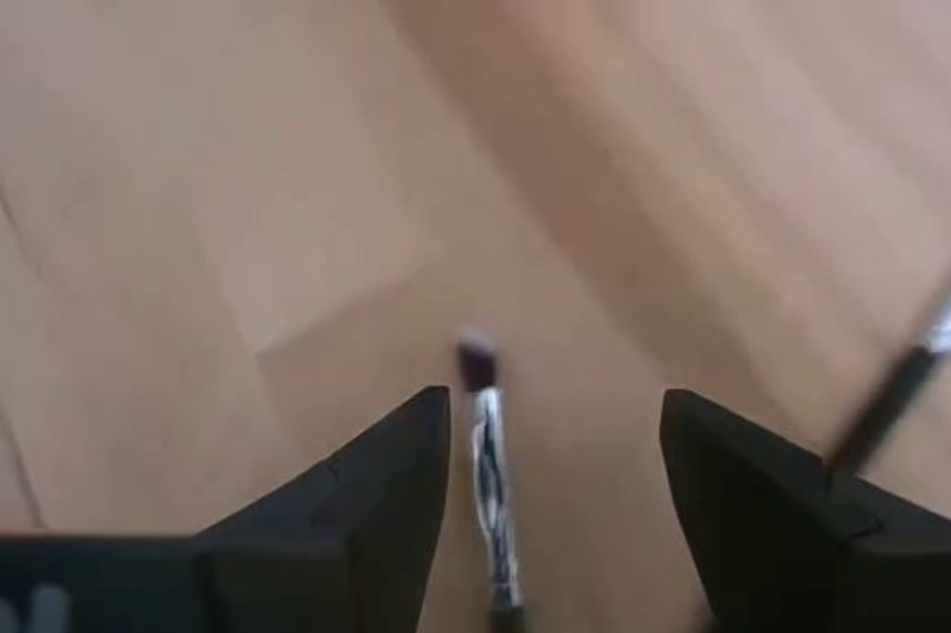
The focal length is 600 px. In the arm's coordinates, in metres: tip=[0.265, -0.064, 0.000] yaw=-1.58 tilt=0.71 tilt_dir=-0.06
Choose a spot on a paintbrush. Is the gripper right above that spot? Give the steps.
Paintbrush: at (491, 476)
Where the gripper would land: (558, 445)
Error right in the image ~ -0.014 m
Error up in the image ~ -0.006 m
Image right, in the arm's axes = (cos(yaw), sin(yaw)) = (cos(-1.58), sin(-1.58)) = (-0.009, -1.000)
Image up, in the arm's axes = (-sin(yaw), cos(yaw)) = (1.000, -0.009)
Move = error right * image right + error up * image up = -0.014 * (-0.009, -1.000) + (-0.006) * (1.000, -0.009) = (-0.006, 0.014) m
Target = tip + move = (0.265, -0.064) + (-0.006, 0.014) = (0.259, -0.050) m
Length of the move = sqrt((-0.006)**2 + 0.014**2) = 0.015 m
Lined up (within 0.02 m)? 0.015 < 0.02, so yes
